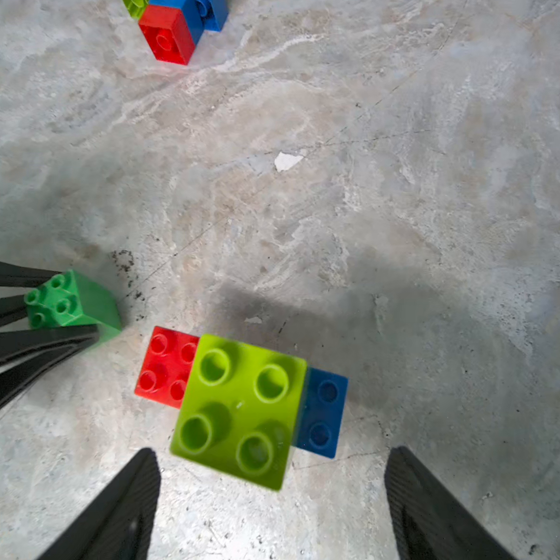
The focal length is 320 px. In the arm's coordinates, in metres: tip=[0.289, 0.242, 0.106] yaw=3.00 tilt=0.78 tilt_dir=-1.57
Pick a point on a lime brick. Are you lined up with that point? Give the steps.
Lime brick: pixel (239, 412)
Where the gripper would land if lowered vertically: (267, 466)
Offset right in the picture ≈ -0.005 m
Offset up in the picture ≈ 0.014 m
Picture right, in the arm's axes = (cos(yaw), sin(yaw)) = (cos(3.00), sin(3.00)) = (-0.990, 0.141)
Picture up, in the arm's axes = (-sin(yaw), cos(yaw)) = (-0.141, -0.990)
Move = offset right × picture right + offset up × picture up = -0.005 × (-0.990, 0.141) + 0.014 × (-0.141, -0.990) = (0.003, -0.015) m
Goal = tip + move = (0.289, 0.242) + (0.003, -0.015) = (0.292, 0.227) m
Distance to move = √(0.003² + (-0.015)²) = 0.015 m
Lined up (within 0.02 m)? 0.015 < 0.02, so yes
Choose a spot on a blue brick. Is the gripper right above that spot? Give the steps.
Blue brick: pixel (323, 412)
Where the gripper would land if lowered vertically: (267, 466)
Offset right in the picture ≈ 0.019 m
Offset up in the picture ≈ 0.012 m
Picture right, in the arm's axes = (cos(yaw), sin(yaw)) = (cos(3.00), sin(3.00)) = (-0.990, 0.141)
Picture up, in the arm's axes = (-sin(yaw), cos(yaw)) = (-0.141, -0.990)
Move = offset right × picture right + offset up × picture up = 0.019 × (-0.990, 0.141) + 0.012 × (-0.141, -0.990) = (-0.021, -0.009) m
Goal = tip + move = (0.289, 0.242) + (-0.021, -0.009) = (0.268, 0.233) m
Distance to move = √((-0.021)² + (-0.009)²) = 0.023 m
Lined up (within 0.02 m)? 0.023 ≥ 0.02, so no
